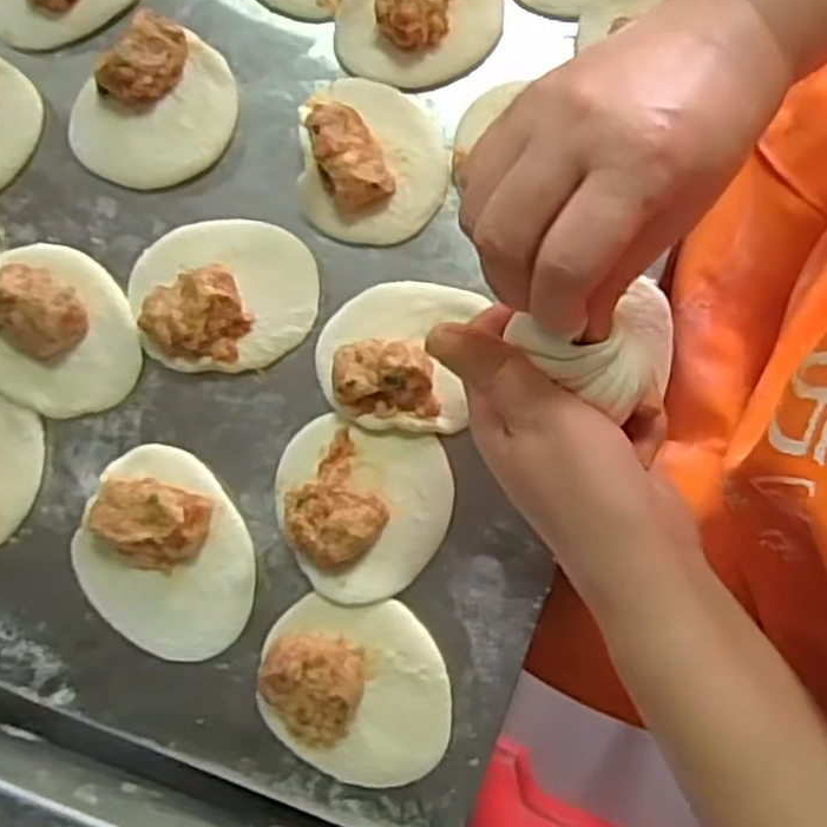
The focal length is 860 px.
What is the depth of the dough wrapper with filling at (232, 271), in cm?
44.4
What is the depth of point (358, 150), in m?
0.442
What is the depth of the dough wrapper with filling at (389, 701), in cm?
40.6
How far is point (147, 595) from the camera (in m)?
0.406
